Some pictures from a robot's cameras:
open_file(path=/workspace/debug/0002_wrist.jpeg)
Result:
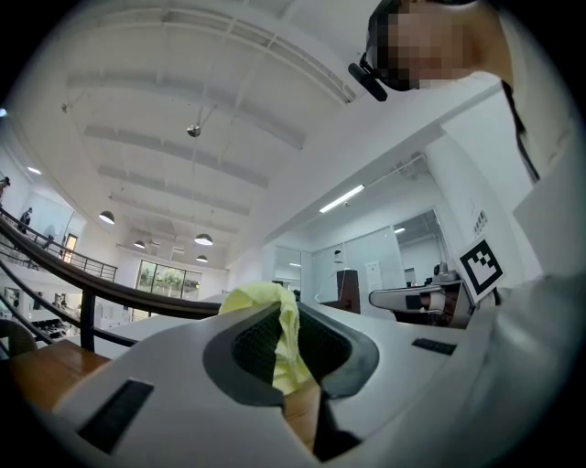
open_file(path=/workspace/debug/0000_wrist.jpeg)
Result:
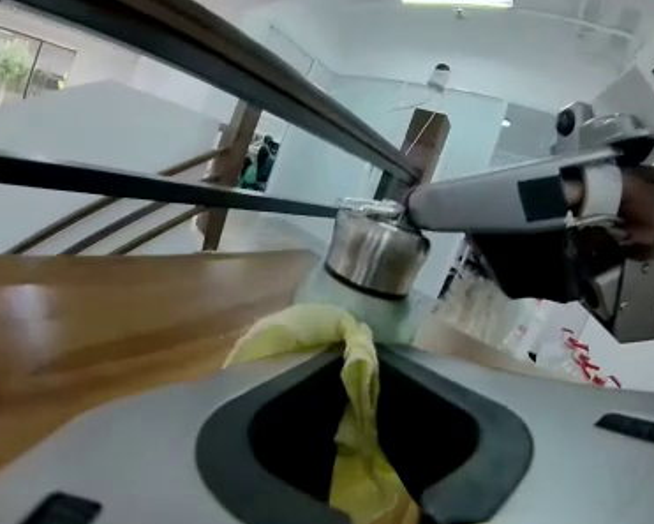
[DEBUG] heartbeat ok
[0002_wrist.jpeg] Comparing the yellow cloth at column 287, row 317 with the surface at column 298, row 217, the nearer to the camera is the yellow cloth at column 287, row 317.
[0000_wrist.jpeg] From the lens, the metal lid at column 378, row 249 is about 0.12 metres away.
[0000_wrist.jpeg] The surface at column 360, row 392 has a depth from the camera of 0.09 metres.
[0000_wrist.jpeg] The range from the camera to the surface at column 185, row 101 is 2.72 metres.
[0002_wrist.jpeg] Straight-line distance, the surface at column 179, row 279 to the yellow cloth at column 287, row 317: 7.08 metres.
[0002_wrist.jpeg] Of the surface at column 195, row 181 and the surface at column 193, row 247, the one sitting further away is the surface at column 193, row 247.
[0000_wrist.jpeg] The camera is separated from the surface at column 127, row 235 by 1.71 metres.
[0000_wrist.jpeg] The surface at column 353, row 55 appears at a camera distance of 3.21 metres.
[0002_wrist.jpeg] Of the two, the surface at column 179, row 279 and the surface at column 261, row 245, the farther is the surface at column 179, row 279.
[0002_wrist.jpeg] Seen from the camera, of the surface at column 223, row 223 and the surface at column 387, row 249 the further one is the surface at column 223, row 223.
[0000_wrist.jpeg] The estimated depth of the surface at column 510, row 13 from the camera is 1.90 metres.
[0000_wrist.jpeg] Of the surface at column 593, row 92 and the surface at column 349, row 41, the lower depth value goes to the surface at column 593, row 92.
